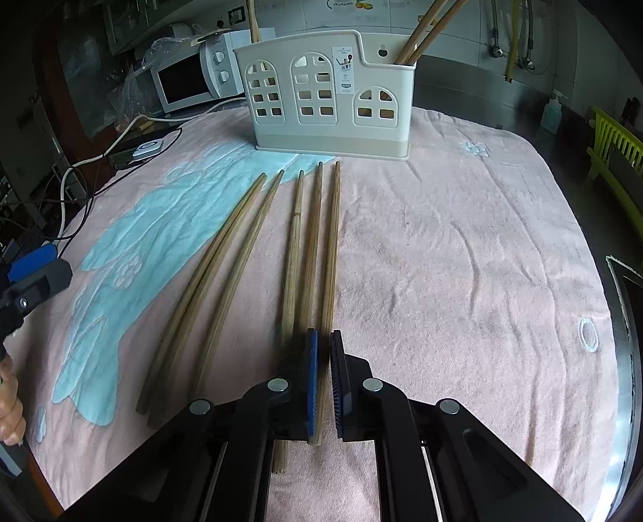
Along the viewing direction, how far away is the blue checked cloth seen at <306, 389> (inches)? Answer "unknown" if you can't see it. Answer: unknown
I need to know: is the cream utensil holder over 4 inches from the camera? (Y/N)
Answer "unknown" if you can't see it. Answer: Y
The pink towel seen at <462, 250> vs the spot at <339, 129>: is the first one nearer the camera? (Y/N)
Answer "unknown" if you can't see it. Answer: Y
